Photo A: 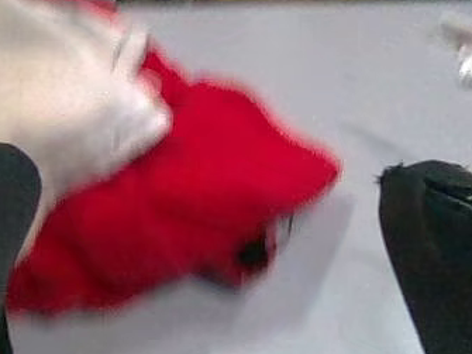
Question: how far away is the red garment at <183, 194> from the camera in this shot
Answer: 24.9 cm.

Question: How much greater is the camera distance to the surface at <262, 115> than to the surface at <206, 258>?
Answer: 8.4 cm.

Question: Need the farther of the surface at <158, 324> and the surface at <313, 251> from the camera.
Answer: The surface at <313, 251>.

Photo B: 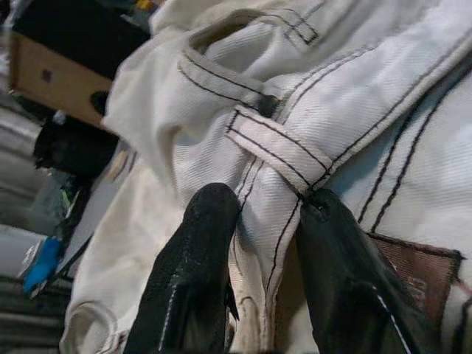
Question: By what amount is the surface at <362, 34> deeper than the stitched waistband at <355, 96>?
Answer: 2.5 cm.

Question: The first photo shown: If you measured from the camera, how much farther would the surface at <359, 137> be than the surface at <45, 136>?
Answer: 19.9 cm.

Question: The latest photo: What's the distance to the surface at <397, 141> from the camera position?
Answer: 9.7 cm.

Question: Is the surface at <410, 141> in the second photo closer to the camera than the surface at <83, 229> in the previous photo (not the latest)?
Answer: Yes.

